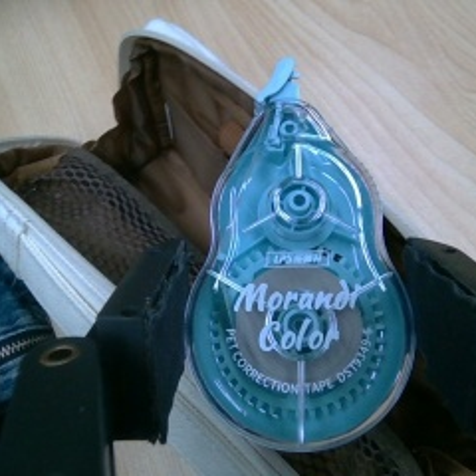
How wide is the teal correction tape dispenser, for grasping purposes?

Around 40 mm.

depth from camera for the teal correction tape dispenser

Around 83 mm.

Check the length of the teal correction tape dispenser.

Around 64 mm.

